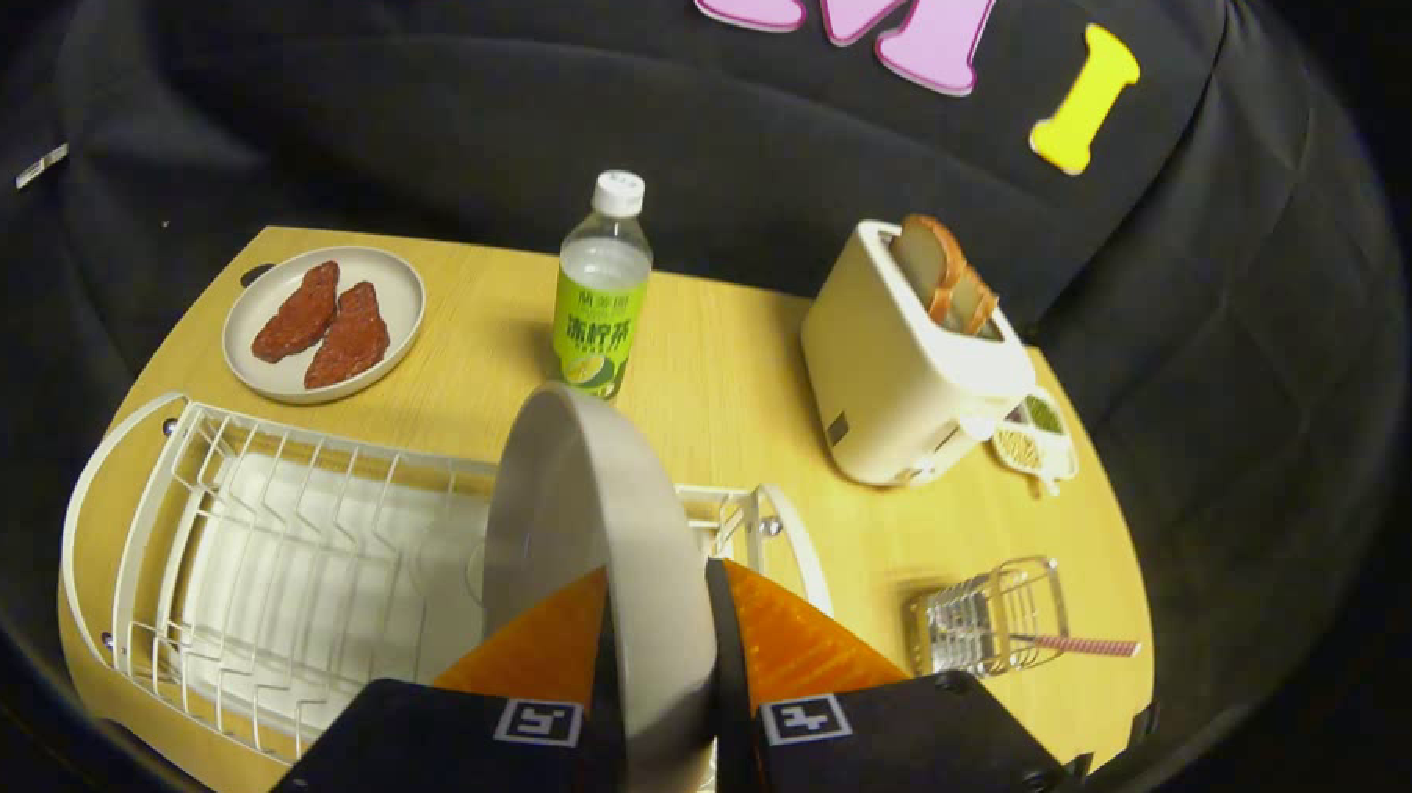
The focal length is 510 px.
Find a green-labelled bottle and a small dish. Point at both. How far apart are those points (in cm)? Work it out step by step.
Green-labelled bottle: pixel (605, 283), depth ~ 31.6 cm
Small dish: pixel (1035, 435), depth ~ 49.3 cm
Gap across the image ~ 49.8 cm
Depth gap = 49.3 - 31.6 = 17.7 cm
Straight-line distance = sqrt(gap across the image**2 + depth gap**2) = sqrt(49.8**2 + 17.7**2) = 52.9 cm
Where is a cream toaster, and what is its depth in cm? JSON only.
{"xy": [910, 368], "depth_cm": 33.3}
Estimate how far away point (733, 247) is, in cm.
64.1
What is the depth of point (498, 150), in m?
0.493
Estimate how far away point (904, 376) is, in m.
0.340
